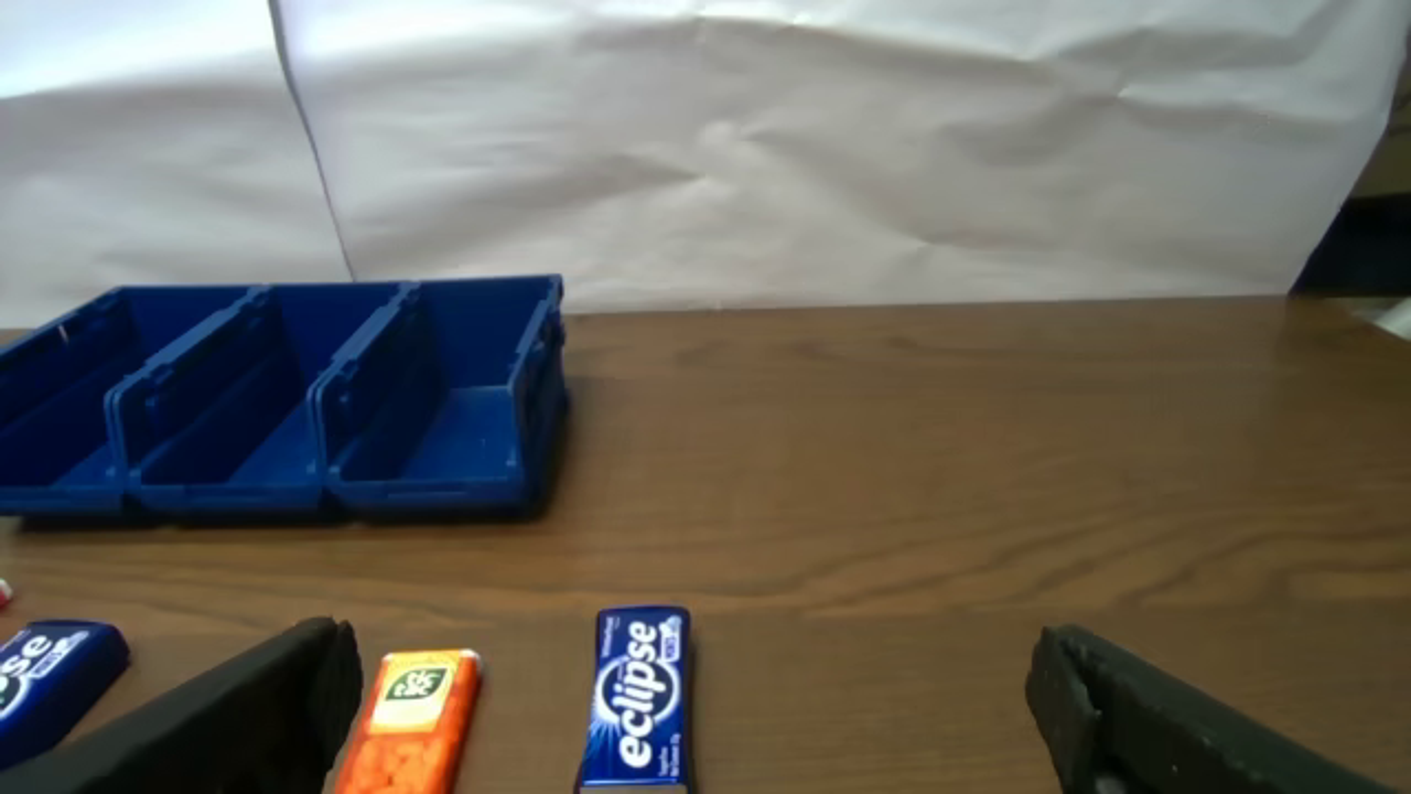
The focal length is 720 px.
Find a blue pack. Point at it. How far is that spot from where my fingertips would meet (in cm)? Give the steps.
Where the fingertips would meet: at (703, 625), depth ≈ 9.9 cm
Blue pack: at (636, 695), depth ≈ 26.2 cm
Forward = object depth - fingertip depth = 26.2 - 9.9 = 16.3 cm
Right of the fingertips ≈ -2.4 cm
Down from the fingertips ≈ 7.6 cm
Distance = √(forward² + right² + down²) = √(16.3² + (-2.4)² + 7.6²) = 18.1 cm
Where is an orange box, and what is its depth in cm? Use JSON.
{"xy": [419, 711], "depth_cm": 26.4}
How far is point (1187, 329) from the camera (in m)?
0.562
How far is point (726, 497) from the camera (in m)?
0.395
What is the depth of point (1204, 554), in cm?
34.8
